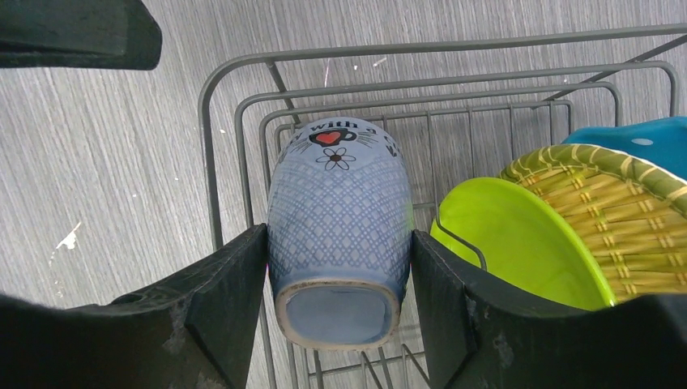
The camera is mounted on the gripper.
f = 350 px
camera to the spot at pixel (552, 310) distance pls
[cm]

approximately 6.3 centimeters

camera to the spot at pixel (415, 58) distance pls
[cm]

approximately 24.9 centimeters

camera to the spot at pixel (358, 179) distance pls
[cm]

approximately 13.2 centimeters

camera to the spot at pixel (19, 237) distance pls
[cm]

approximately 23.2 centimeters

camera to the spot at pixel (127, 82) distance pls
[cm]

approximately 22.9 centimeters

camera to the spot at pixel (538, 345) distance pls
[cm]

approximately 5.2 centimeters

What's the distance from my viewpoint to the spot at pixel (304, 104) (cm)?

approximately 24.4 centimeters

